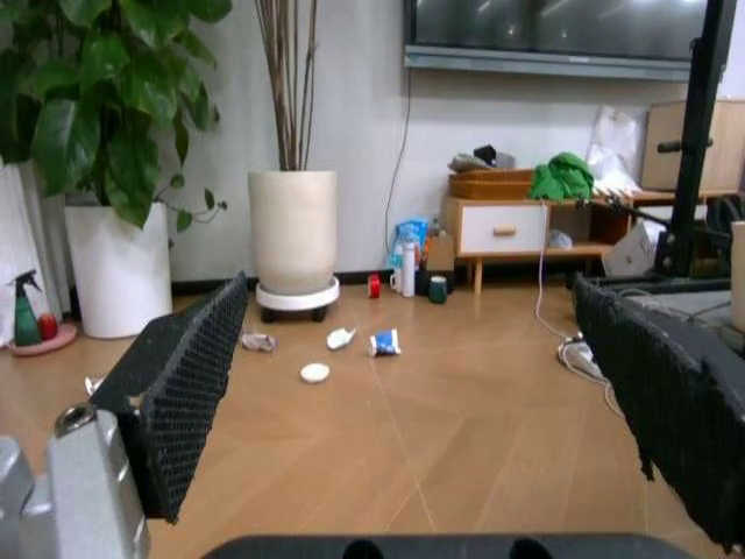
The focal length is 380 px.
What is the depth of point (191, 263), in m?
1.999
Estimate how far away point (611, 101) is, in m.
2.265
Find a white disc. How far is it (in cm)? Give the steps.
Position in the image: (314, 373)
Endpoints: (299, 373), (330, 373)
Apparent size = 330 − 299 = 31 px
Physical size ≈ 9.9 cm
Depth = focal length × physical size ÷ apparent size = 380 × 9.9 ÷ 31 = 121.4 cm
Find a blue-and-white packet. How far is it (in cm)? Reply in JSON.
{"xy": [384, 342], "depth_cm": 136.5}
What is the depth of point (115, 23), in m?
1.348
